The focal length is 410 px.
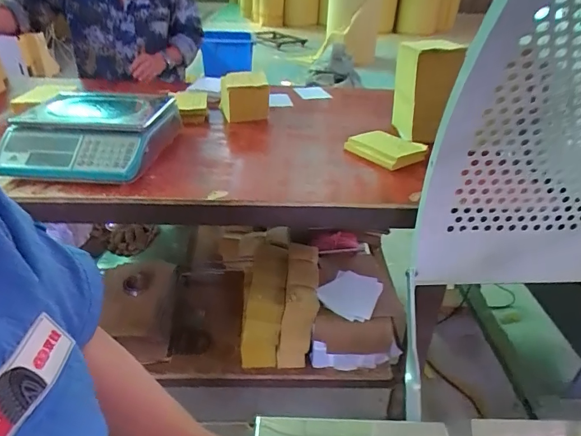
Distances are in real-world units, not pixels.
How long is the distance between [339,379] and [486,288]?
3.343ft

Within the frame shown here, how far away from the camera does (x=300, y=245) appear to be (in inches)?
45.45

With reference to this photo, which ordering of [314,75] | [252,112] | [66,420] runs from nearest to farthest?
[66,420], [252,112], [314,75]

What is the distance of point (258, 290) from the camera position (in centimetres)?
109.7

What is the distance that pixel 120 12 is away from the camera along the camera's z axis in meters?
1.276

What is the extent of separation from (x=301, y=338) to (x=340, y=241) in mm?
317

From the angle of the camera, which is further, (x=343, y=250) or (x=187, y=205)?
(x=343, y=250)

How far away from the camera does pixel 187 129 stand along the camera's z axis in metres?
1.067

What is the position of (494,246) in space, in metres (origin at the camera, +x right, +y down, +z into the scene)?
(0.344, 0.048, 0.684)

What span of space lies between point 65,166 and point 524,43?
30.78 inches

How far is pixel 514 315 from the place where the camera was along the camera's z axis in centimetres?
179.0

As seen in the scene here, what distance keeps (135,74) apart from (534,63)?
1.204 m

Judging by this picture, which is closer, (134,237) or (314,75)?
(134,237)

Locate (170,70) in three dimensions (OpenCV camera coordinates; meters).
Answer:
(-0.419, -0.515, 1.418)

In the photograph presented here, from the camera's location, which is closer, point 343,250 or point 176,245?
point 343,250

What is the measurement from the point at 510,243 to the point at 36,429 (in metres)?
0.683

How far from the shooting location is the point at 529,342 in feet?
5.801

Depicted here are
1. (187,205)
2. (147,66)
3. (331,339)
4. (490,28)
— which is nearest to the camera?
(490,28)

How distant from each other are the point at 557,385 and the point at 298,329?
106.0 cm

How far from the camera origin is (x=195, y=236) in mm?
1491

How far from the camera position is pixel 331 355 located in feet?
3.419

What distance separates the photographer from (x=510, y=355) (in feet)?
4.919

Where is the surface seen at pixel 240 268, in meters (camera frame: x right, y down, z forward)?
(-0.158, 0.158, 1.281)
